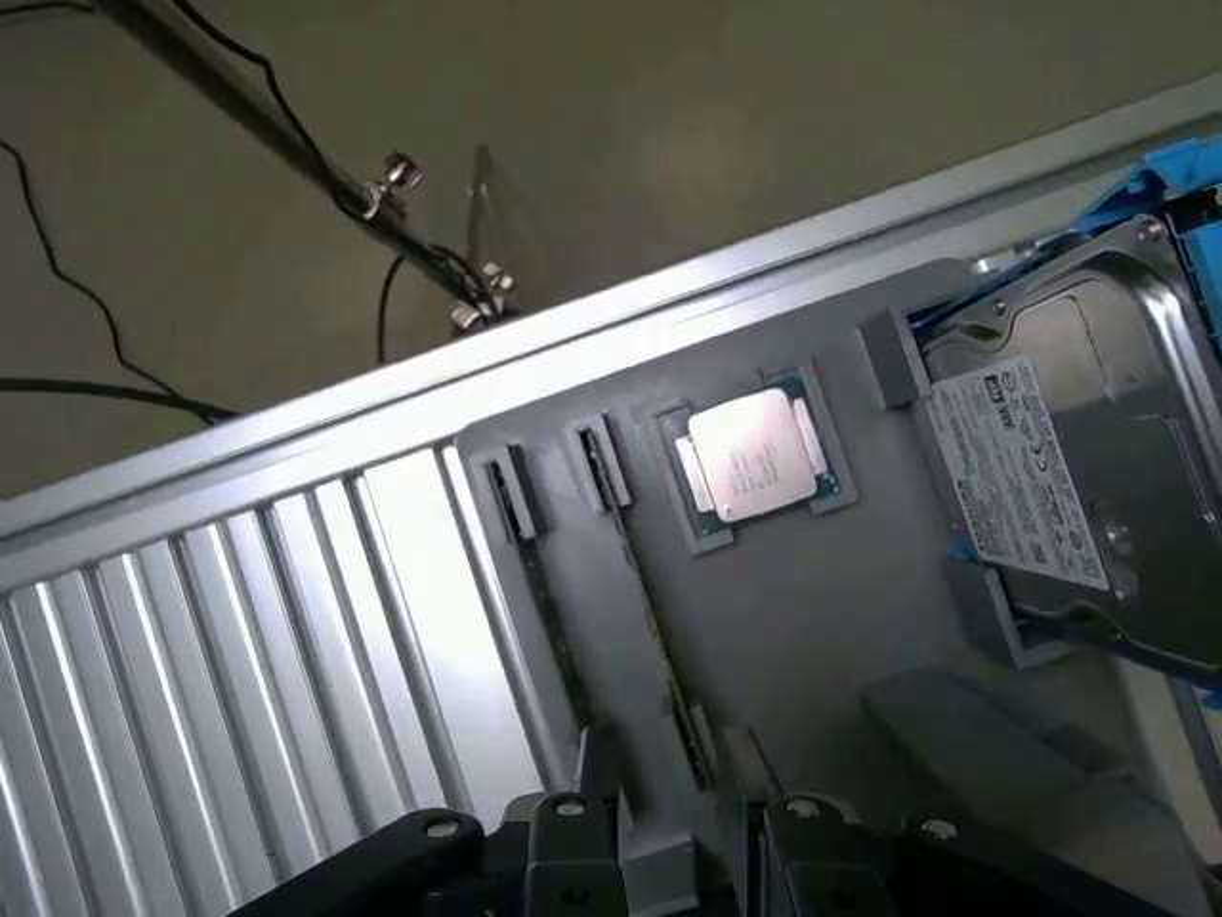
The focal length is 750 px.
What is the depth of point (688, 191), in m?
1.157
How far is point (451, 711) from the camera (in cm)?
30.4
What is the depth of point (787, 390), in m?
0.273
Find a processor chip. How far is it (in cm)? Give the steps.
Location: (753, 449)
Opposite edges: (688, 477), (813, 435)
Apparent size = sqrt((813 - 688)**2 + (477 - 435)**2) = 132 px
True size ~ 4.7 cm
Distance from the camera = focal length * true size / apparent size = 750 * 4.7 / 132 = 26.7 cm
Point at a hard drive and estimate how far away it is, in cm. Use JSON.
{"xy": [1072, 421], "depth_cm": 17.3}
